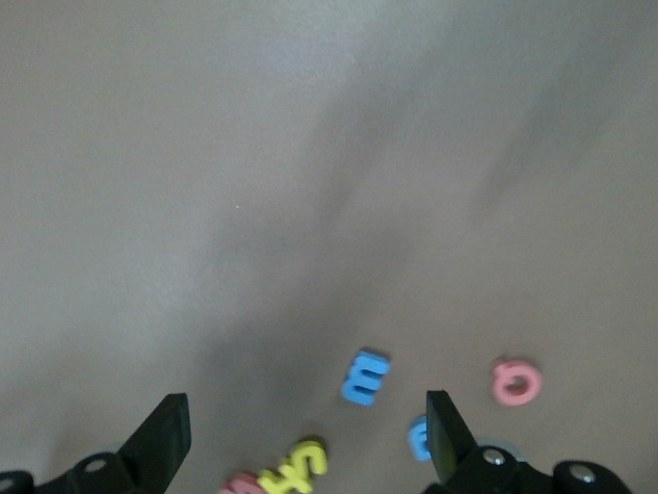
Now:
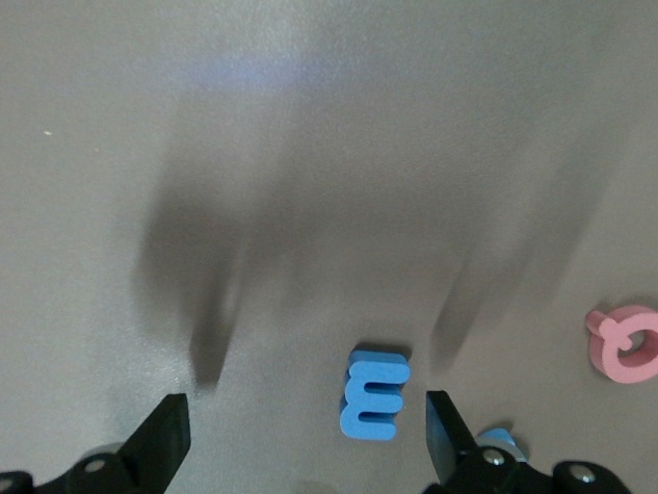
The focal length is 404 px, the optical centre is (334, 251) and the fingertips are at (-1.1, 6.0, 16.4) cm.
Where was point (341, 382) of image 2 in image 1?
[347, 366]
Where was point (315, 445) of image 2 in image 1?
[323, 400]
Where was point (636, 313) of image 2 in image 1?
[520, 364]
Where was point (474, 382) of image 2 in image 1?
[423, 385]
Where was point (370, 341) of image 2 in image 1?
[370, 347]
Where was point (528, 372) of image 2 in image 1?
[453, 386]
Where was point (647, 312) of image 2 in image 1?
[525, 365]
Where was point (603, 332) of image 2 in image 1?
[498, 371]
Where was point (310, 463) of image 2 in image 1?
[317, 409]
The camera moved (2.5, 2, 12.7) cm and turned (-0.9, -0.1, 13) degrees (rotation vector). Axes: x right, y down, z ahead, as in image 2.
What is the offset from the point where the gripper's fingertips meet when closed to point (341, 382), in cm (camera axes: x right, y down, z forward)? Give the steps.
In image 1: (347, 366)
Lens distortion: small
Without the rotation = (347, 366) rotated by (0.9, 0.1, -13) degrees = (372, 353)
Shift in x = 372 - 341 = 31 px
Pixels from centre = 372 - 334 = 38 px
Depth = (focal length · move right - pixels from centre · move ahead) / shift = (404 · 2.5 - 38 · 12.7) / 31 = (1010 - 482.6) / 31 = 527.4 / 31 = 17.0 cm
Right of the camera = (x - centre x) · depth / focal length = (341 - 334) · 17.0 / 404 = 0.3 cm
Down from the camera = (y - centre y) · depth / focal length = (382 - 251) · 17.0 / 404 = 5.5 cm
Offset = (right, down, depth) - fingertips = (0.3, 5.5, 17.0) - (-1.1, 6.0, 16.4) = (1.4, -0.5, 0.6) cm
Would the fingertips close on that exact spot? maybe
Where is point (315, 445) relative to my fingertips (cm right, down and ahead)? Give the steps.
In image 1: (323, 400)
Lens distortion: small
Without the rotation = (323, 400) rotated by (0.9, 0.1, -13) degrees = (357, 391)
Shift in y = 391 - 445 = -54 px
Pixels from centre = 391 - 251 = 140 px
Depth = (focal length · move down - pixels from centre · move ahead) / shift = (404 · 2 - 140 · 12.7) / (-54) = (808 - 1778) / (-54) = -970 / (-54) = 18.0 cm
Right of the camera = (x - centre x) · depth / focal length = (315 - 334) · 18.0 / 404 = -0.8 cm
Down from the camera = (y - centre y) · depth / focal length = (445 - 251) · 18.0 / 404 = 8.6 cm
Offset = (right, down, depth) - fingertips = (-0.8, 8.6, 18.0) - (-1.1, 6.0, 16.4) = (0.3, 2.6, 1.6) cm
Would the fingertips close on that exact spot? no
